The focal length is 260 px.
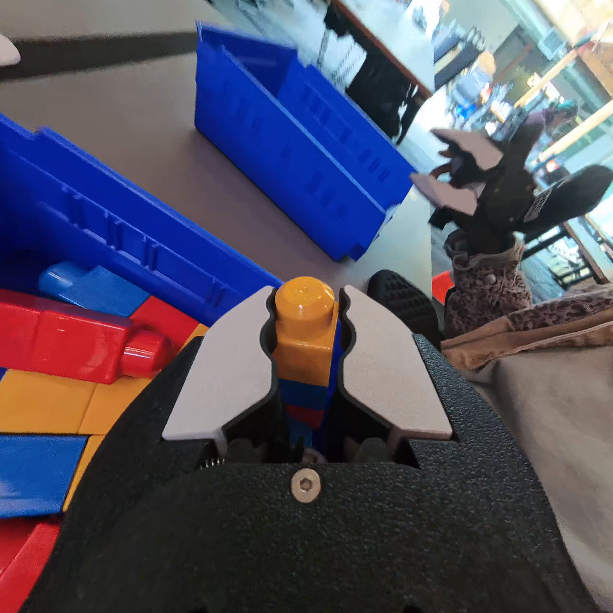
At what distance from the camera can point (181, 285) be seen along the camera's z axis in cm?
17.9

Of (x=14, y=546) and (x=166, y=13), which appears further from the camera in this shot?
(x=166, y=13)

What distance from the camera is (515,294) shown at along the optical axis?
372 mm

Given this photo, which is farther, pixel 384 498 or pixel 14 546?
pixel 14 546

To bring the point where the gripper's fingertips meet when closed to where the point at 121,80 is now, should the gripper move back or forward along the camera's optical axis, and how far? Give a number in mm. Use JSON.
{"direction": "forward", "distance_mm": 175}

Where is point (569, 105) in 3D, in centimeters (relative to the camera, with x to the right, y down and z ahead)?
(348.5, -267.1, 341.3)

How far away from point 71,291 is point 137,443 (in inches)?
5.98

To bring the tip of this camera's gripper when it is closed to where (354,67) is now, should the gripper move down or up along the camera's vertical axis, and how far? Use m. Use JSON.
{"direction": "up", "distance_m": 2.751}

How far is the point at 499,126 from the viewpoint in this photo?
463.6 centimetres

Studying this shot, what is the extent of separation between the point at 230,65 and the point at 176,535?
375 mm

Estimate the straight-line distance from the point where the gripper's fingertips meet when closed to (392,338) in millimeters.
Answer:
64

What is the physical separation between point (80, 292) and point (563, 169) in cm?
517.4

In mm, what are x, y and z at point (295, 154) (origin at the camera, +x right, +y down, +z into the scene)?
(-13, -174, 293)

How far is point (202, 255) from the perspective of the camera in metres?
0.156

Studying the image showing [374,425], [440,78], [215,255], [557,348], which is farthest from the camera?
[440,78]

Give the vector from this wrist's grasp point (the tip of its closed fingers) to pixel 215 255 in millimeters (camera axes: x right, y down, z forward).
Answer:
(-55, -22, 10)

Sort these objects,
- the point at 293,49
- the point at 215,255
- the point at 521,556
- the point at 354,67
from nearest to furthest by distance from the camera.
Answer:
the point at 521,556, the point at 215,255, the point at 293,49, the point at 354,67

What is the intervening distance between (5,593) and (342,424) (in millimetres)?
151

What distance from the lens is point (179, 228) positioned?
147 mm

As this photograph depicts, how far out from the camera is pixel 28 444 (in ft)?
0.399

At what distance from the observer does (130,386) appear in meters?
0.152

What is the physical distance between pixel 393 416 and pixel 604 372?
332 mm

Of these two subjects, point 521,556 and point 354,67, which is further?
point 354,67

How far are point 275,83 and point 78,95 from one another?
27.6cm

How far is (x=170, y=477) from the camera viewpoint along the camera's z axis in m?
0.054

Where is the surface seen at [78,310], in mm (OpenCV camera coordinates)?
(-128, 2, 145)

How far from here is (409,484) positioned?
0.050 m
